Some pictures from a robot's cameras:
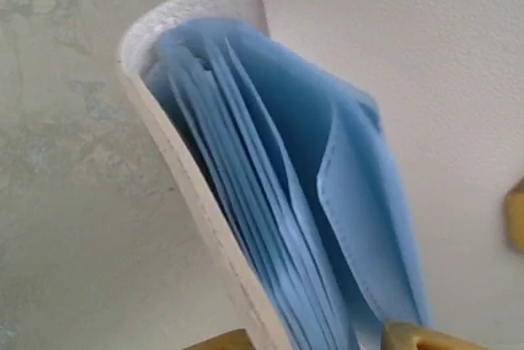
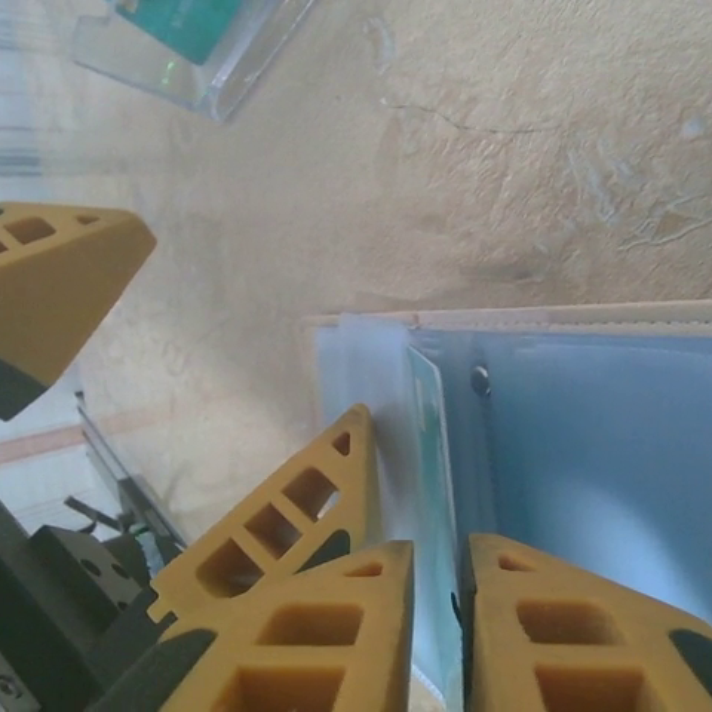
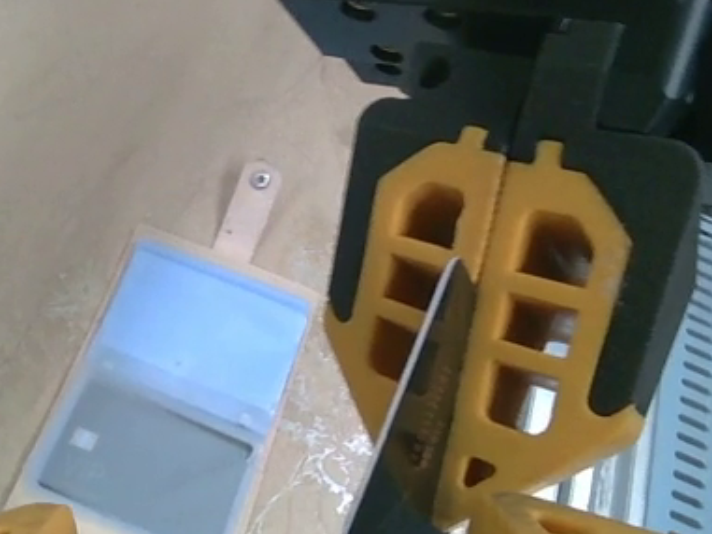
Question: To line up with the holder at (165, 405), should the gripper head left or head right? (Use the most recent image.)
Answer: left

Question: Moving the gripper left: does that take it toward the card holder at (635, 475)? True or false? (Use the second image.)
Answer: false

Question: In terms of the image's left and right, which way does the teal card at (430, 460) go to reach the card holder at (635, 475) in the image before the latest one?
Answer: right

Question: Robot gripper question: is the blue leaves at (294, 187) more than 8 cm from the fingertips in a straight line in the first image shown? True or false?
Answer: false

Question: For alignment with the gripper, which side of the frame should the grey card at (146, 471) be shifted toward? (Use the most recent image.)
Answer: right

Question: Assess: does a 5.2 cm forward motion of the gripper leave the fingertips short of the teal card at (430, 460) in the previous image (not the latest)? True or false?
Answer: false

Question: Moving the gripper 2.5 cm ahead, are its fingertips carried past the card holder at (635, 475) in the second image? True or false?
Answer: true

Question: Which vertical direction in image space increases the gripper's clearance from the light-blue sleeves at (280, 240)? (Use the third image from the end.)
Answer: down

